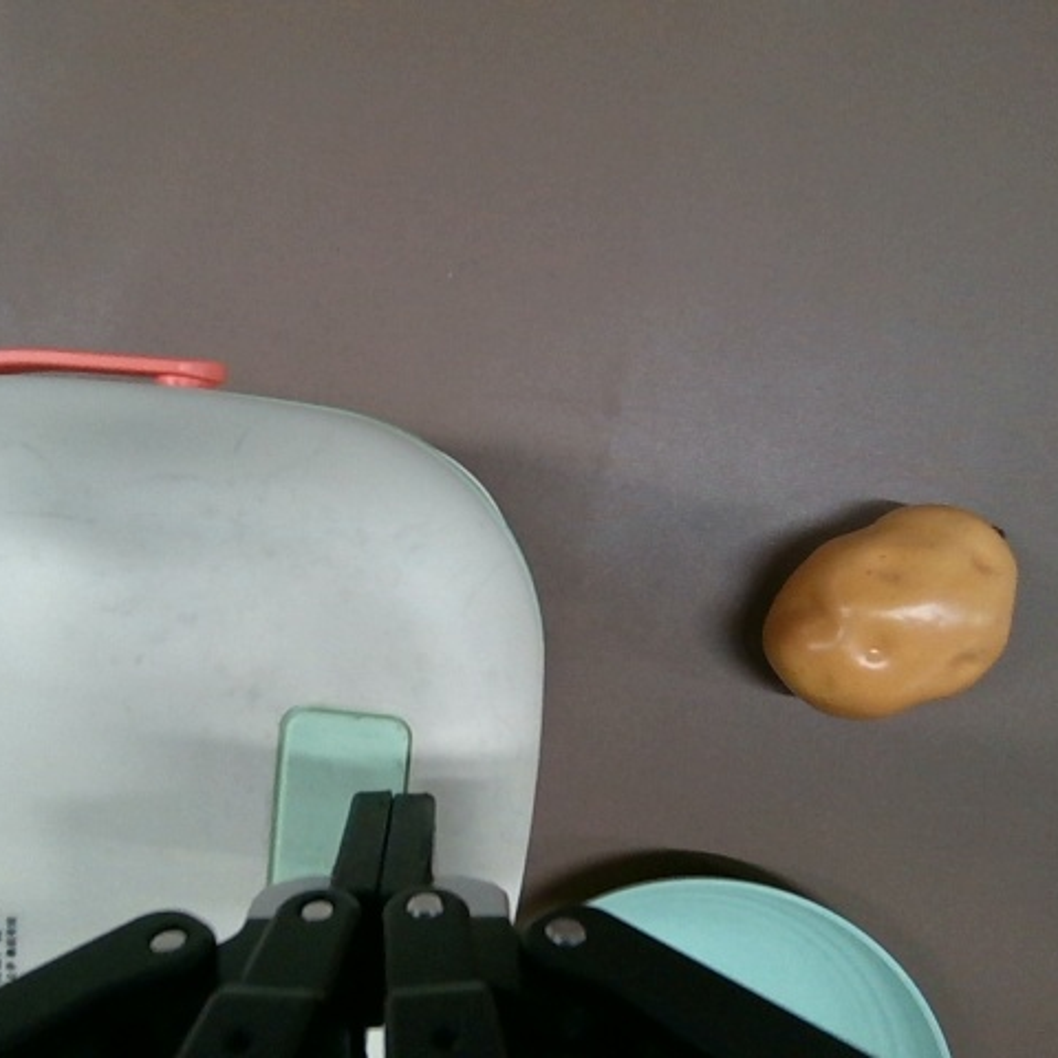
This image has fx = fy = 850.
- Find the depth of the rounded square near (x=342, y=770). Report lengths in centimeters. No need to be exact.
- 17 cm
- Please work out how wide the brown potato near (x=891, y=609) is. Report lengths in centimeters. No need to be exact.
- 9 cm
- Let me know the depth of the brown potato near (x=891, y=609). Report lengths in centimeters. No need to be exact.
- 29 cm
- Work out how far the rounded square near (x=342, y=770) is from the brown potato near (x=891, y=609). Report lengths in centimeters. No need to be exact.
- 21 cm
